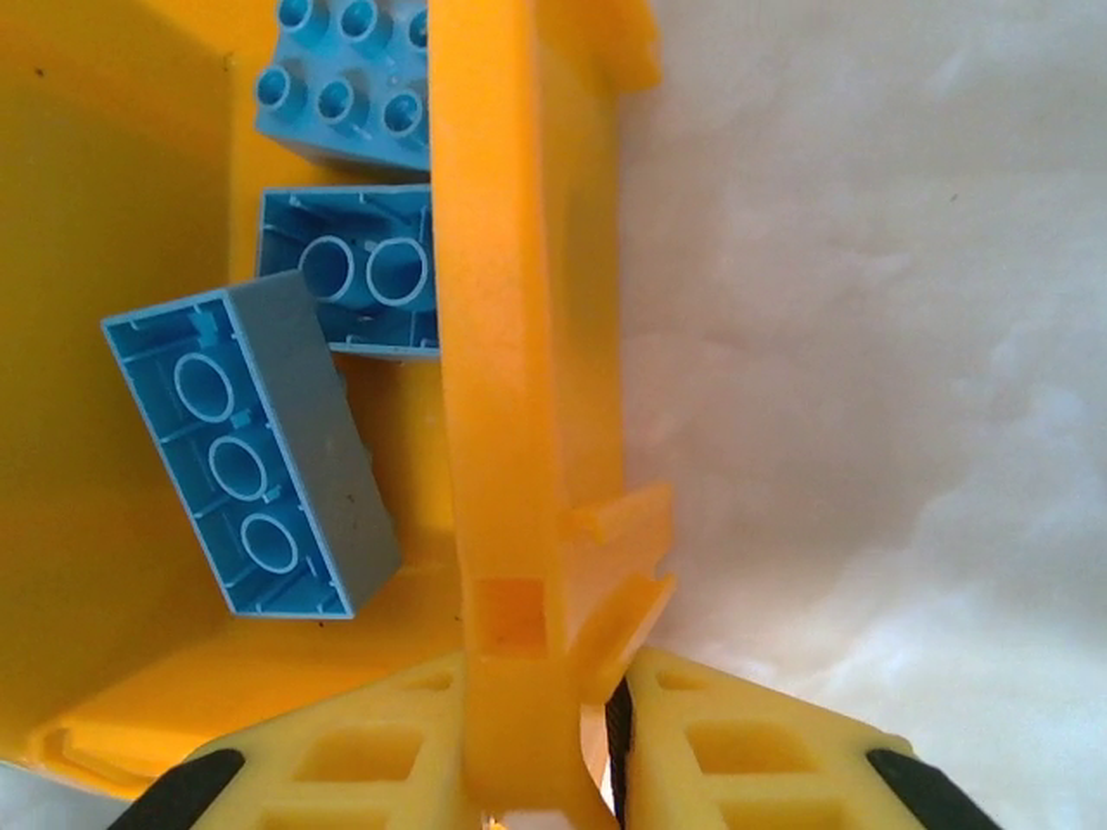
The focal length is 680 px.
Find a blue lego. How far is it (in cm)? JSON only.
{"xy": [358, 242], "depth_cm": 13.5}
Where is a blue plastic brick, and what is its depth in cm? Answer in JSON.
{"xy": [229, 370], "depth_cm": 11.4}
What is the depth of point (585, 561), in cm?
6.8
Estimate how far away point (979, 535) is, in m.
0.12
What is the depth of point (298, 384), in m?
0.12
